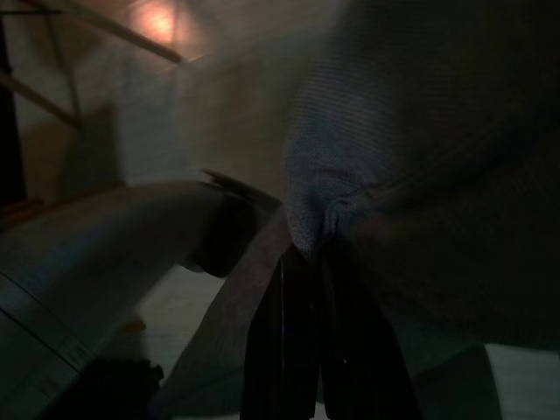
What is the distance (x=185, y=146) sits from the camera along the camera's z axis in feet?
2.70

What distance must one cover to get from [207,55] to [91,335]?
74.2 centimetres

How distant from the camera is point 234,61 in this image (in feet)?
2.59

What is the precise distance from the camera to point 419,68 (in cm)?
7.0

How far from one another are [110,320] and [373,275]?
0.17 metres

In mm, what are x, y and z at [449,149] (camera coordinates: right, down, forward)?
(36, -12, 74)

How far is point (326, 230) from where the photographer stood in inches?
3.69

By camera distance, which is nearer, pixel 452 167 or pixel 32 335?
pixel 452 167

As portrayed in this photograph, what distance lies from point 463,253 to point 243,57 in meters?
0.79

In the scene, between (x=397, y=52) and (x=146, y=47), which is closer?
(x=397, y=52)

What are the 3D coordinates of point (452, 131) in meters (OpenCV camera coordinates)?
(0.035, -0.015, 0.072)

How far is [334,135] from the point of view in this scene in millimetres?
87

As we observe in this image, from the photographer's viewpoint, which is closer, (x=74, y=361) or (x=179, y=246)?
(x=74, y=361)

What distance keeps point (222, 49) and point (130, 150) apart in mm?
336

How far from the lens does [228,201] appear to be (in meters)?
0.33

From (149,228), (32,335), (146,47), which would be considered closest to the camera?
(32,335)

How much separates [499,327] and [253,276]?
6.5 centimetres

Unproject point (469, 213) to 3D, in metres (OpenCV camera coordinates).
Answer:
(0.042, 0.002, 0.078)

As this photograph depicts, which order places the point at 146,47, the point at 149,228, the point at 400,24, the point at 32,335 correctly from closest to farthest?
the point at 400,24 < the point at 32,335 < the point at 149,228 < the point at 146,47

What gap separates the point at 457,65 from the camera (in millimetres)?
68

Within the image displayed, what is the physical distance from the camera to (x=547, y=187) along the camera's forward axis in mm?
72

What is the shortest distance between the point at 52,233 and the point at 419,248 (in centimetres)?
19.0

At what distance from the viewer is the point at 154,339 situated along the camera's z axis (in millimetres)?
878
